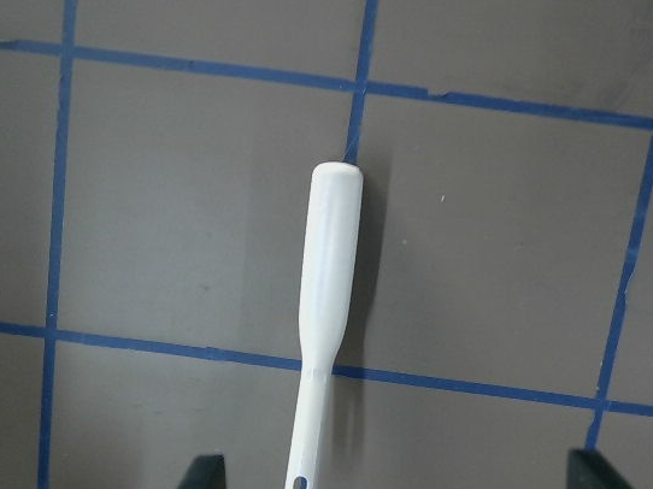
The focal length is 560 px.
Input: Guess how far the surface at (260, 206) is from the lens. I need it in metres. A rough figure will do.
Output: roughly 0.47m
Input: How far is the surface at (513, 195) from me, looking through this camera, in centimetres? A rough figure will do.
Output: roughly 46cm
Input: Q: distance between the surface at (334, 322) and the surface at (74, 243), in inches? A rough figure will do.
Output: roughly 9in
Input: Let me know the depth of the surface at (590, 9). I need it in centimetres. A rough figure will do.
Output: roughly 43cm
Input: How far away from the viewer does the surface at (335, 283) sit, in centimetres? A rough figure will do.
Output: roughly 42cm
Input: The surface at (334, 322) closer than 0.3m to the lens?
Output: no
